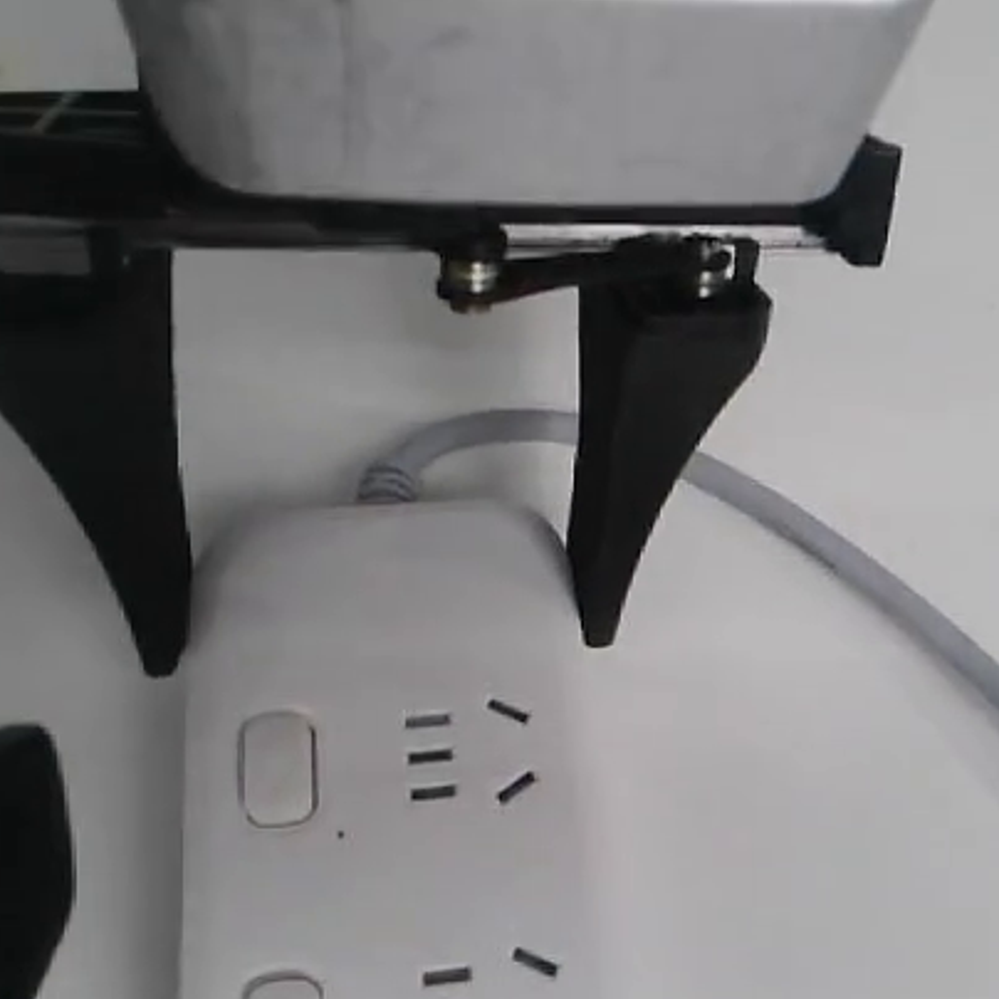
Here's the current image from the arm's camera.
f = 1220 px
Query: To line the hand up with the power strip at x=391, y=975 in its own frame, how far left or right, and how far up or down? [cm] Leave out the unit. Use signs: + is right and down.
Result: [-2.7, 6.1]
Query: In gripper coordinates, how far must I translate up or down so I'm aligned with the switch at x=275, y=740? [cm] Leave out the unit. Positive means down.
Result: 3.3
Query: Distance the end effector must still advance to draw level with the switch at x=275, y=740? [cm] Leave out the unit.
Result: 8.7
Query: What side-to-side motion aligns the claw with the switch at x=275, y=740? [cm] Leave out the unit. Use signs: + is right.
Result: -4.9
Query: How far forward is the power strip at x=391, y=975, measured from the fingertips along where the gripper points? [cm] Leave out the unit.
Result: 6.0
